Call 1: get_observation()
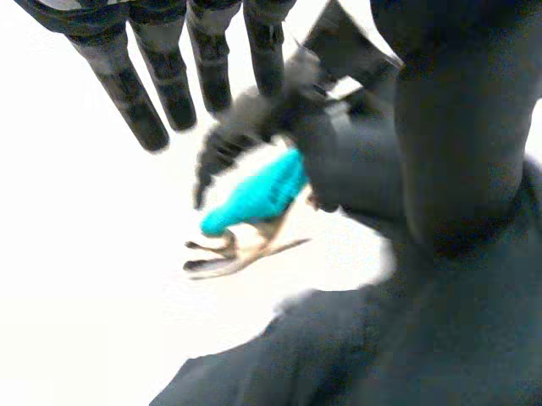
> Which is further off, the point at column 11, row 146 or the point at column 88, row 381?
the point at column 11, row 146
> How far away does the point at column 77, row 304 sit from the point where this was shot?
approximately 60.0 cm
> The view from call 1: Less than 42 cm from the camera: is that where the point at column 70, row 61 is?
nope
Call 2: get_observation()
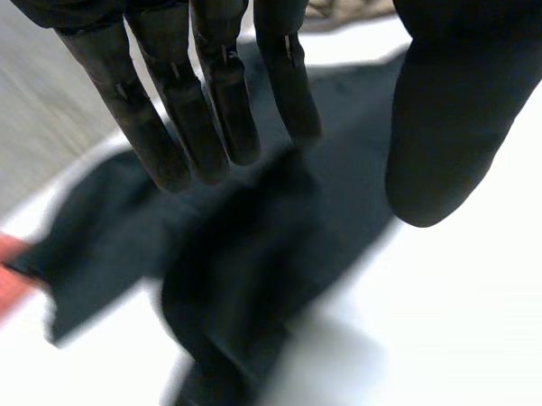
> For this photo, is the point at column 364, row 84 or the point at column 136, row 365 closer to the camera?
the point at column 136, row 365
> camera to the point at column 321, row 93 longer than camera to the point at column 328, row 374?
yep
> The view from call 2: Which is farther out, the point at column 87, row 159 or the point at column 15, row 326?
the point at column 87, row 159
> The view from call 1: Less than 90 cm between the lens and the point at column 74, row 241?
yep
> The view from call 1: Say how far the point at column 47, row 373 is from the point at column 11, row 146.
approximately 40.3 cm
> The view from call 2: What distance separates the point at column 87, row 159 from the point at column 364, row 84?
approximately 50.6 cm
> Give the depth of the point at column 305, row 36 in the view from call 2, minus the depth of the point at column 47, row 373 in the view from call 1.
10.7 cm
